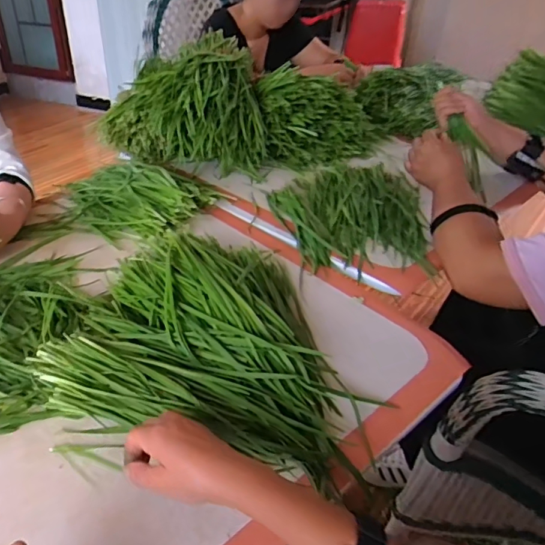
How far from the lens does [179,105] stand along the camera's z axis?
95.0cm

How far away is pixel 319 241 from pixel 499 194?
538 millimetres

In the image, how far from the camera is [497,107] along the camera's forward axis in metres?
1.33

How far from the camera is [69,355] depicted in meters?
0.53

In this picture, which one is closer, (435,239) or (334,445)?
(334,445)

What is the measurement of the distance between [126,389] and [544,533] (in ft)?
2.62

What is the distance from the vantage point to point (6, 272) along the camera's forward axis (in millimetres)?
690

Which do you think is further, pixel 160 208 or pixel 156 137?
pixel 156 137

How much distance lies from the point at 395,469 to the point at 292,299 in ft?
2.51

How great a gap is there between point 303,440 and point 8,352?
370 mm

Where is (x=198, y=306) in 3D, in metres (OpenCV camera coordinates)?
(-0.097, 0.044, 0.593)

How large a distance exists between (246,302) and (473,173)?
62.9 centimetres

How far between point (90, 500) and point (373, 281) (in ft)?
1.70

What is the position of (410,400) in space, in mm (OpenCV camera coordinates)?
(155, 150, 582)

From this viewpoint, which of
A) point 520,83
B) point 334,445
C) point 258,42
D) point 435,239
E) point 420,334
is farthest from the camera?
point 258,42

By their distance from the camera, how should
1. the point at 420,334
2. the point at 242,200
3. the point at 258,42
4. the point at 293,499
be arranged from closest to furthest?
the point at 293,499, the point at 420,334, the point at 242,200, the point at 258,42

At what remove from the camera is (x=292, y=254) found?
2.619 ft

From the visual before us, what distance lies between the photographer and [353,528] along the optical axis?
1.246 ft

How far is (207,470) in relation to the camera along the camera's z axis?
15.22 inches

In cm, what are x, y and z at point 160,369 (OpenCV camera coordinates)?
(-13.0, 11.1, 52.1)

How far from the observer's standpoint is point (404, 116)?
124.1 centimetres

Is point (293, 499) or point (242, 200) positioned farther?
point (242, 200)

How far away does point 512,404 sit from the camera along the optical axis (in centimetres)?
77.3
